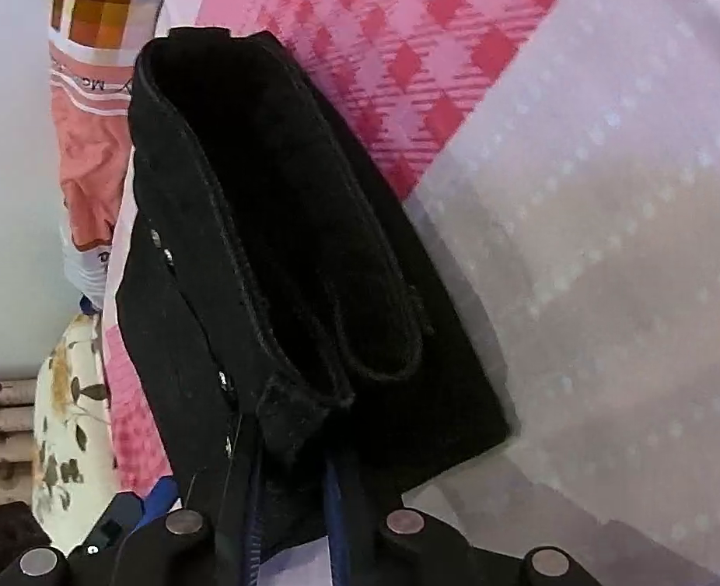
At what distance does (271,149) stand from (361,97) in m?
0.043

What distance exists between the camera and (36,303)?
0.947 m

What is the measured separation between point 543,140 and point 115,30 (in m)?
0.510

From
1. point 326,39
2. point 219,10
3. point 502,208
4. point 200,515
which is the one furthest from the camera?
point 219,10

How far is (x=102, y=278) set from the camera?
73.9 centimetres

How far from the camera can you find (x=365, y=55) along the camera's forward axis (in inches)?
6.74

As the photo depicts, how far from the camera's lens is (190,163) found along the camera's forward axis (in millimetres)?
123

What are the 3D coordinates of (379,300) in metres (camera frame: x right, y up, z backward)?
(0.005, -0.002, -0.136)

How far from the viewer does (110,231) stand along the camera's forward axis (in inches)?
27.47

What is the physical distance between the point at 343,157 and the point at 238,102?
0.053 meters

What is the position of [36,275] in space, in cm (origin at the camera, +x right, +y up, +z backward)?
(-70.2, 4.4, -87.6)

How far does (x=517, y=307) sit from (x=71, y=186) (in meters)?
0.686

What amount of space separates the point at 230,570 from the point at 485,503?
89 millimetres

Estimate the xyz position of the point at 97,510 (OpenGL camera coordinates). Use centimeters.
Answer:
(-46.2, -39.6, -70.6)

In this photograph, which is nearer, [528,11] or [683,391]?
[683,391]

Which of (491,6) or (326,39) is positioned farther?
(326,39)

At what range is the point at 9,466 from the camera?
96.8cm

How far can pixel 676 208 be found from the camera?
88 mm

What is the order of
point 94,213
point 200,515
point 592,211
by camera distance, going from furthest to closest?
point 94,213, point 592,211, point 200,515

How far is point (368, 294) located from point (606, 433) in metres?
0.076

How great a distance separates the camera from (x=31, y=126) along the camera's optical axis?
24.21 inches

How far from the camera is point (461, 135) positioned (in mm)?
140

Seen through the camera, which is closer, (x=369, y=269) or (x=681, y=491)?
(x=681, y=491)
